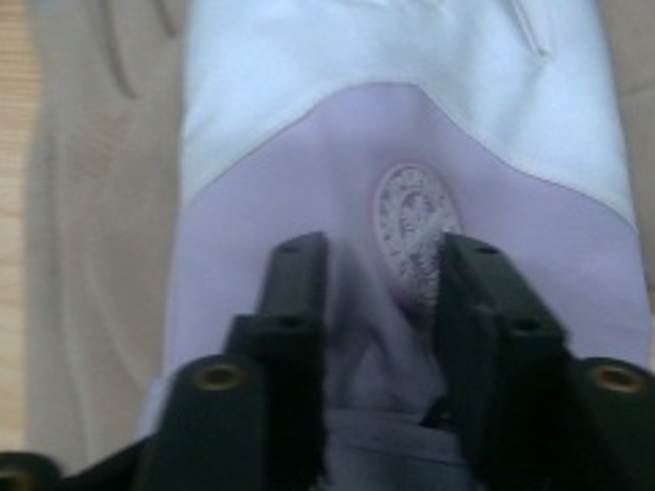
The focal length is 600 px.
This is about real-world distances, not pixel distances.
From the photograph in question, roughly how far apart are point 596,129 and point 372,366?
63 mm

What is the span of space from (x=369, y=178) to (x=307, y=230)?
0.53 inches

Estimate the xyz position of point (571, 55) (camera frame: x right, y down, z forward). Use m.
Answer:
(0.050, -0.039, 0.123)

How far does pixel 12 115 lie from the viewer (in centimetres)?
18.6

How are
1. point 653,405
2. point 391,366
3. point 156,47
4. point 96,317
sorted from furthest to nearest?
point 156,47, point 96,317, point 391,366, point 653,405

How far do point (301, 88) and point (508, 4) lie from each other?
6.0cm

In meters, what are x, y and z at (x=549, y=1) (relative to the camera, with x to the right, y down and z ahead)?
(0.050, -0.055, 0.134)

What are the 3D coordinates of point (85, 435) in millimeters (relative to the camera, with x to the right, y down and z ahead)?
(-58, 46, 141)

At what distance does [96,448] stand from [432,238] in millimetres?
96

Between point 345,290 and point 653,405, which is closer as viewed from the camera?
point 653,405

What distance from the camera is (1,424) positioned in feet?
0.47

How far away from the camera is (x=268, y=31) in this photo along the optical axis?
11.5 cm

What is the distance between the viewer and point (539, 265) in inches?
4.06

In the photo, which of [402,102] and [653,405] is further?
[402,102]

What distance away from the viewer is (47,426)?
5.61 inches

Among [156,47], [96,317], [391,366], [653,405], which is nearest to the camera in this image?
[653,405]

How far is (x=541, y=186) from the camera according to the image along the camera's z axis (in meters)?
0.10

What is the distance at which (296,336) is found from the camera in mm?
73

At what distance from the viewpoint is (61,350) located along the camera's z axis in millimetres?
151

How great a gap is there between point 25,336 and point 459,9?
0.432 feet

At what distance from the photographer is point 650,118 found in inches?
6.32

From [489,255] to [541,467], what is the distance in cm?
3.2
